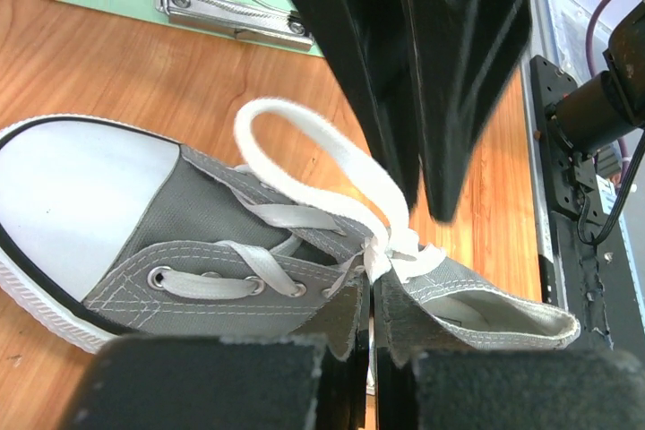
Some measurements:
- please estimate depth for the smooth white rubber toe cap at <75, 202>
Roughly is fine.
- 13 cm.
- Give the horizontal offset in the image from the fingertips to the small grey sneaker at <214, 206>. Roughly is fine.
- Left by 6 cm.
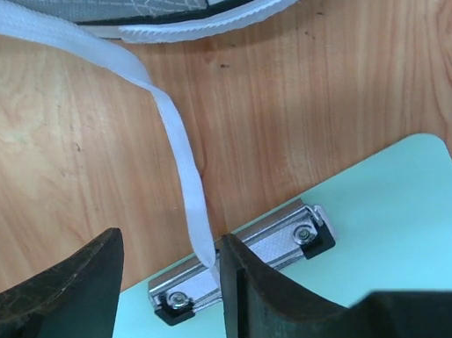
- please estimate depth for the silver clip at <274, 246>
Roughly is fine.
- 18 cm.
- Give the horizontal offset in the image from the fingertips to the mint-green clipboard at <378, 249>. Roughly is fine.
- Right by 10 cm.
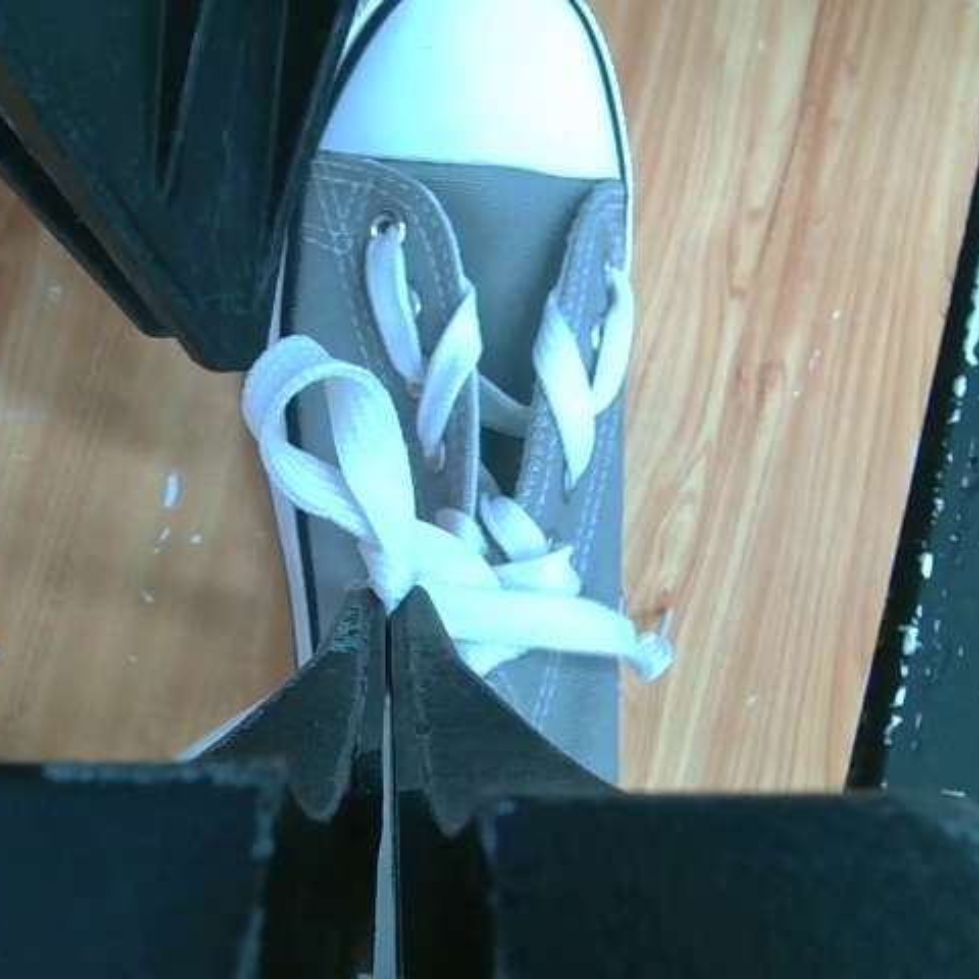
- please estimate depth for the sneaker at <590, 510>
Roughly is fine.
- 18 cm.
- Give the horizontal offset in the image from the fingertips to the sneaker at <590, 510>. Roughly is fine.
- Right by 4 cm.
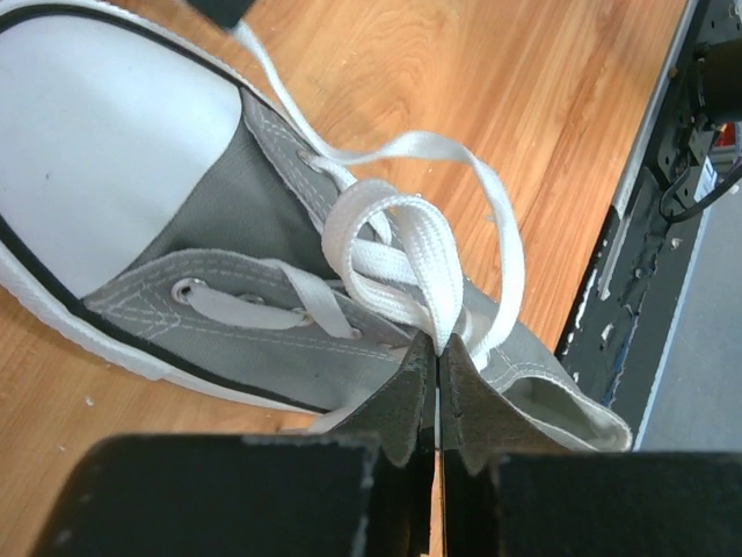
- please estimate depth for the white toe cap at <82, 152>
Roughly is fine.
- 12 cm.
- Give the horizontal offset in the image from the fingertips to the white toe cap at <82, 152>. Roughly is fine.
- Left by 9 cm.
